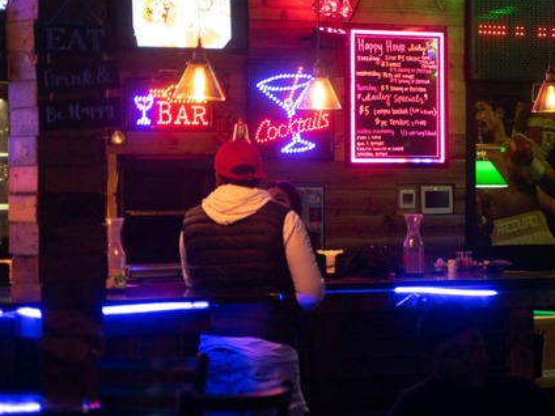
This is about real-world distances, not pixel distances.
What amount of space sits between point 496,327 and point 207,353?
2.25 meters

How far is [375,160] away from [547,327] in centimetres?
186

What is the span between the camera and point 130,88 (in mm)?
9285

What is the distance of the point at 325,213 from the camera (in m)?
9.91

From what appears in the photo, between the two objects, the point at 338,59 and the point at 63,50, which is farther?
the point at 338,59

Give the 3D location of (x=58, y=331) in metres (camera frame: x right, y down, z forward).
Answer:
(-0.84, 0.47, 5.59)

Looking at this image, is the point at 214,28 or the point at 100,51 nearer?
the point at 100,51

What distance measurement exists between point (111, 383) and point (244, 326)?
3.21 ft

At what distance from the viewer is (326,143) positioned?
9.88 meters

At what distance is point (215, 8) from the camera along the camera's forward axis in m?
9.37

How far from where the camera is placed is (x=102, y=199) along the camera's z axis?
560cm

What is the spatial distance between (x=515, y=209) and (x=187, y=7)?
2.96 metres

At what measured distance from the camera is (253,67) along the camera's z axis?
957 cm

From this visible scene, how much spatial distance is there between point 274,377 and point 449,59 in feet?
15.8

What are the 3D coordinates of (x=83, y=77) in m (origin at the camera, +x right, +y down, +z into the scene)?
(-0.74, -0.50, 5.53)

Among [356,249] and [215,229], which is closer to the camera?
[215,229]

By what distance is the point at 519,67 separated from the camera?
10.4 meters

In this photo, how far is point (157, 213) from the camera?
30.6 feet

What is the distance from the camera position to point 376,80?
10043 mm

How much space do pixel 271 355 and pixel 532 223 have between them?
507cm

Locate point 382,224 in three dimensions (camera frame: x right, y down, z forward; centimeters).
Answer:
(74, 11, 1008)
